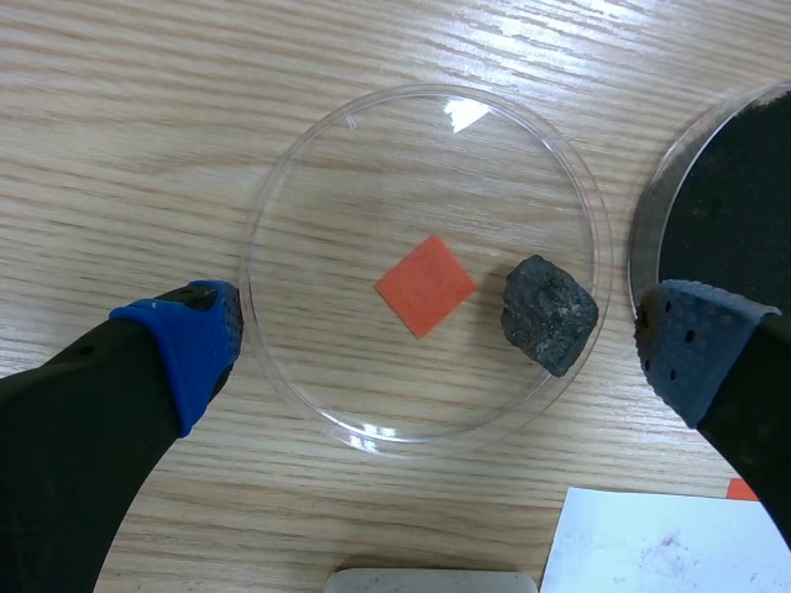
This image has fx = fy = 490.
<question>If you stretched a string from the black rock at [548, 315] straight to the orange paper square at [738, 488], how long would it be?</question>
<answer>Looks like 0.105 m.</answer>
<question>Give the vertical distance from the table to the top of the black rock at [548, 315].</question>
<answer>Its top is 0.017 m up.</answer>
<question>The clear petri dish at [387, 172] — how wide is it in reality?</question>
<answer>About 0.101 m, judging by the image.</answer>
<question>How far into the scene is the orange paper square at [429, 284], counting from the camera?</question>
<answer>0.130 m from the camera.</answer>
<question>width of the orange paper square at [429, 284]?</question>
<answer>Maybe 0.021 m.</answer>
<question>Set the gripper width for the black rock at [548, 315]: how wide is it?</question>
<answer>Probably around 0.025 m.</answer>
